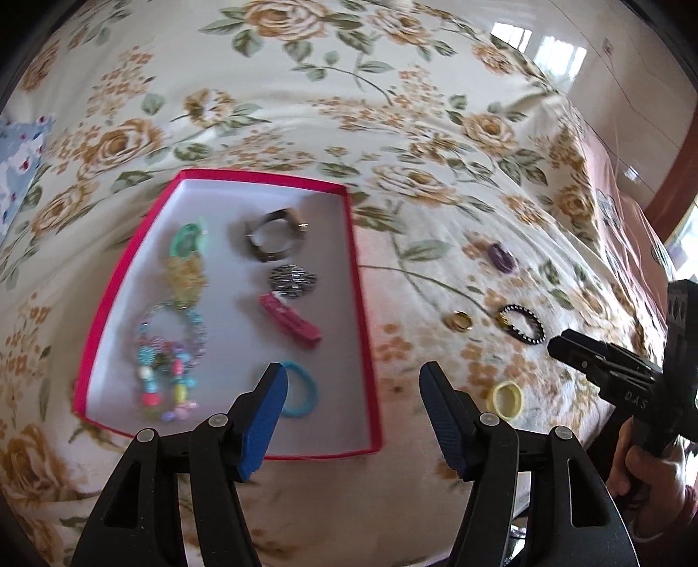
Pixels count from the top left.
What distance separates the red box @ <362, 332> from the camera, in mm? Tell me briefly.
Roughly 217 millimeters from the viewpoint.
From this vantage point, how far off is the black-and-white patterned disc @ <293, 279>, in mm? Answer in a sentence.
The depth is 238 millimeters.
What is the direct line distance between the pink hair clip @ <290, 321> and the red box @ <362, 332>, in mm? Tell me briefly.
Just about 58 millimeters.
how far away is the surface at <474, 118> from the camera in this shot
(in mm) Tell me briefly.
Looks like 553 millimeters.
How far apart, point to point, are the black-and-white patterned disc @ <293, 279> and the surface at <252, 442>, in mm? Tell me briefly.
180 millimeters
